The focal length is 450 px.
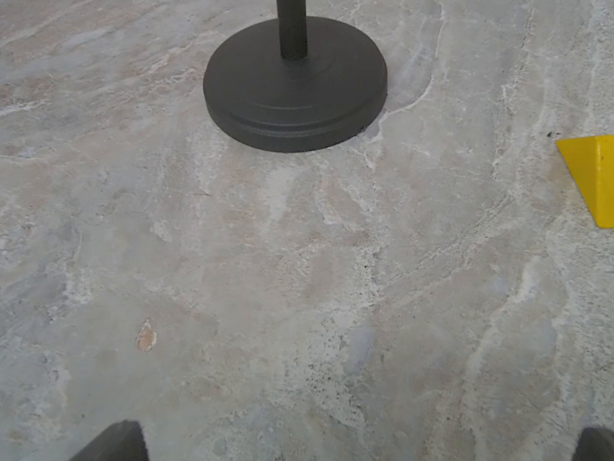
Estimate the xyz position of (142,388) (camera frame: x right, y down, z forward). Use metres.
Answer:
(-0.061, 0.055, 0.188)

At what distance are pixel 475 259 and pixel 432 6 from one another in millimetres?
220

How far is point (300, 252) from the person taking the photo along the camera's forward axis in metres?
0.217

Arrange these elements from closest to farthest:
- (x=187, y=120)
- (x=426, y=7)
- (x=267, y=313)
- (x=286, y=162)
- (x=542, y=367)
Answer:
(x=542, y=367) → (x=267, y=313) → (x=286, y=162) → (x=187, y=120) → (x=426, y=7)

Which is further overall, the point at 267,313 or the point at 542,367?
the point at 267,313

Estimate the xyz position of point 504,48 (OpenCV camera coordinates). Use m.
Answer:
(0.140, -0.119, 0.294)

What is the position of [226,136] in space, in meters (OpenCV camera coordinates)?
(-0.045, -0.052, 0.267)

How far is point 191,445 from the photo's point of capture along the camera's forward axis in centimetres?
17.6

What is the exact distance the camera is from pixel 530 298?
0.627 ft

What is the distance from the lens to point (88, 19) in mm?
360

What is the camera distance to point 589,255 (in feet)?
0.653

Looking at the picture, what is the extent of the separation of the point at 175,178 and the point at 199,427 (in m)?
0.122

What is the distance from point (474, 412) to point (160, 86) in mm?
254

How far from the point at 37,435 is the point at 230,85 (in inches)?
7.10

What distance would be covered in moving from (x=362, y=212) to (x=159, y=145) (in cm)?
12.5

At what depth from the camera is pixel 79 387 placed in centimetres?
19.2

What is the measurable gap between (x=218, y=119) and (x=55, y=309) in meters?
0.119

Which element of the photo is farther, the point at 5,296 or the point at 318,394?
the point at 5,296

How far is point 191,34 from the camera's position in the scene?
0.335 metres

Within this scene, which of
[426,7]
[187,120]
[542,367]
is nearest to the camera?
[542,367]

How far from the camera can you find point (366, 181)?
0.238 m

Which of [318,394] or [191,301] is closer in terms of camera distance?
[318,394]

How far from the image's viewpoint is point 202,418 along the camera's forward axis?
7.11 inches
